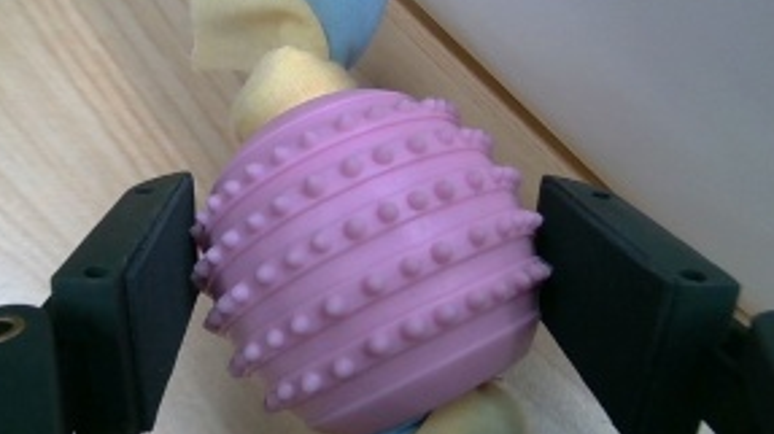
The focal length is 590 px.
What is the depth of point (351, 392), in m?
0.079
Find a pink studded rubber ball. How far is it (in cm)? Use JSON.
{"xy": [370, 270], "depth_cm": 7.6}
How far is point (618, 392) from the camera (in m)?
0.077
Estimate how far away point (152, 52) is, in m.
0.168
